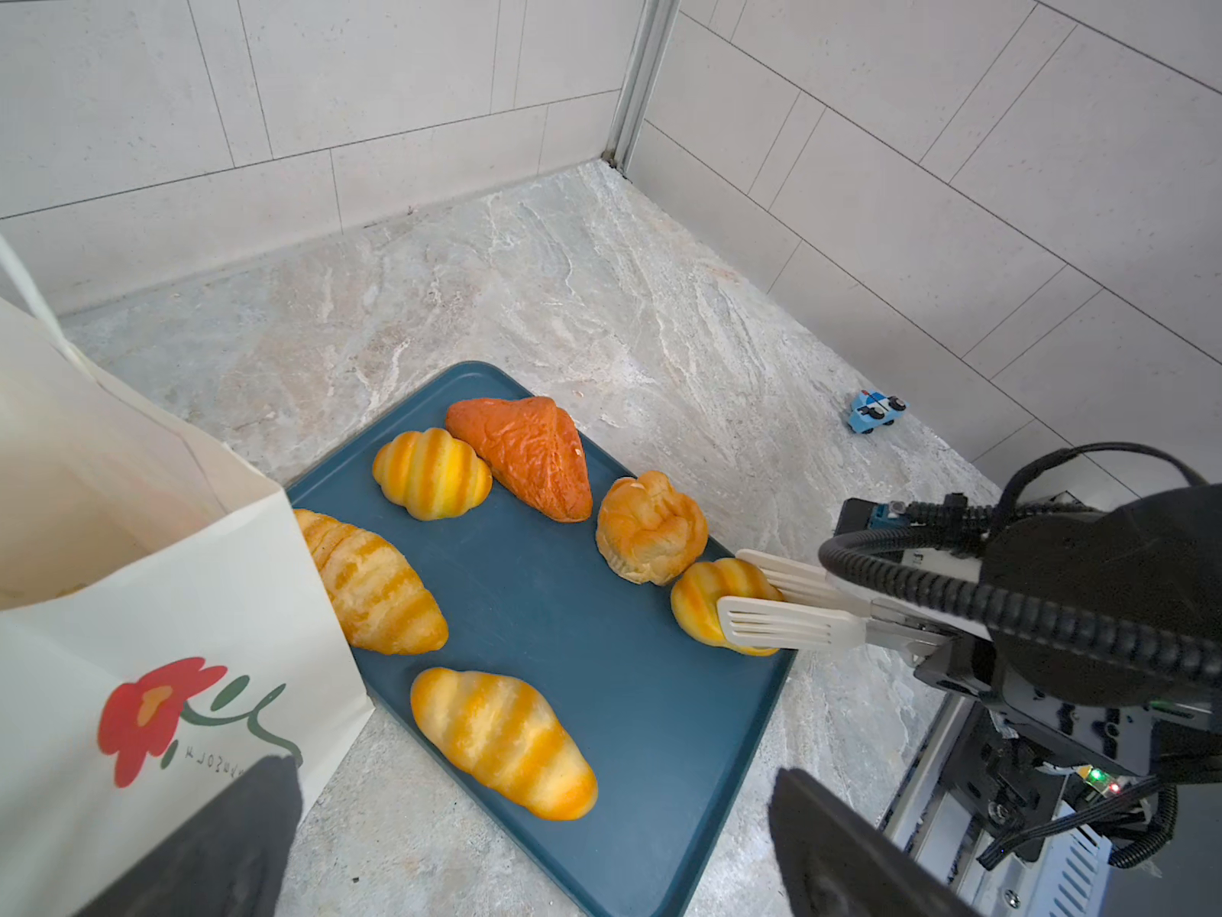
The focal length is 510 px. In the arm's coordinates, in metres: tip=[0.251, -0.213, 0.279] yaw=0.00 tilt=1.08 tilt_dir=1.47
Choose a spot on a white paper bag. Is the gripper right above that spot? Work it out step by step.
White paper bag: pixel (70, 717)
Where the gripper would land: (449, 845)
Gap right in the picture ≈ -0.100 m
Gap up in the picture ≈ 0.016 m
Picture right, in the arm's axes = (cos(yaw), sin(yaw)) = (cos(0.00), sin(0.00)) = (1.000, 0.000)
Picture up, in the arm's axes = (-sin(yaw), cos(yaw)) = (0.000, 1.000)
Move = gap right × picture right + gap up × picture up = -0.100 × (1.000, 0.000) + 0.016 × (0.000, 1.000) = (-0.100, 0.016) m
New position = tip + move = (0.251, -0.213) + (-0.100, 0.016) = (0.151, -0.197) m
Distance to move = √((-0.100)² + 0.016²) = 0.101 m
Lined up (within 0.02 m)? 0.101 ≥ 0.02, so no
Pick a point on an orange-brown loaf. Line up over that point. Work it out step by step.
Orange-brown loaf: pixel (524, 437)
Where the gripper would land: (449, 845)
Gap right in the picture ≈ 0.035 m
Gap up in the picture ≈ 0.257 m
Picture right, in the arm's axes = (cos(yaw), sin(yaw)) = (cos(0.00), sin(0.00)) = (1.000, 0.000)
Picture up, in the arm's axes = (-sin(yaw), cos(yaw)) = (0.000, 1.000)
Move = gap right × picture right + gap up × picture up = 0.035 × (1.000, 0.000) + 0.257 × (0.000, 1.000) = (0.035, 0.257) m
New position = tip + move = (0.251, -0.213) + (0.035, 0.257) = (0.286, 0.044) m
Distance to move = √(0.035² + 0.257²) = 0.259 m
Already lined up (within 0.02 m)? 0.259 ≥ 0.02, so no
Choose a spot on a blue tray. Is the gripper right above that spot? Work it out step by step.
Blue tray: pixel (661, 704)
Where the gripper would land: (449, 845)
Gap right in the picture ≈ 0.148 m
Gap up in the picture ≈ 0.079 m
Picture right, in the arm's axes = (cos(yaw), sin(yaw)) = (cos(0.00), sin(0.00)) = (1.000, 0.000)
Picture up, in the arm's axes = (-sin(yaw), cos(yaw)) = (0.000, 1.000)
Move = gap right × picture right + gap up × picture up = 0.148 × (1.000, 0.000) + 0.079 × (0.000, 1.000) = (0.148, 0.079) m
New position = tip + move = (0.251, -0.213) + (0.148, 0.079) = (0.399, -0.134) m
Distance to move = √(0.148² + 0.079²) = 0.168 m
Lined up (within 0.02 m)? 0.168 ≥ 0.02, so no
